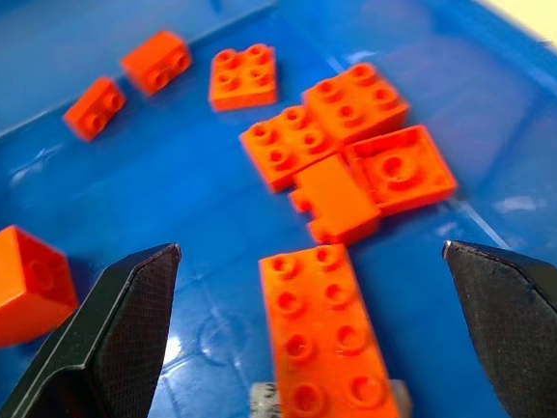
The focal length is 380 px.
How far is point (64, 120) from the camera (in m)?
0.21
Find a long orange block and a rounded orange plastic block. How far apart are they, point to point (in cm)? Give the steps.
Long orange block: pixel (333, 386), depth ≈ 11.4 cm
Rounded orange plastic block: pixel (13, 285), depth ≈ 13.3 cm
Offset across the image ≈ 11.2 cm
Depth offset = 13.3 - 11.4 = 1.9 cm
Straight-line distance = √(offset across the image² + depth offset²) = √(11.2² + 1.9²) = 11.4 cm
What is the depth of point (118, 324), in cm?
6.3
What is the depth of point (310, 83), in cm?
19.8
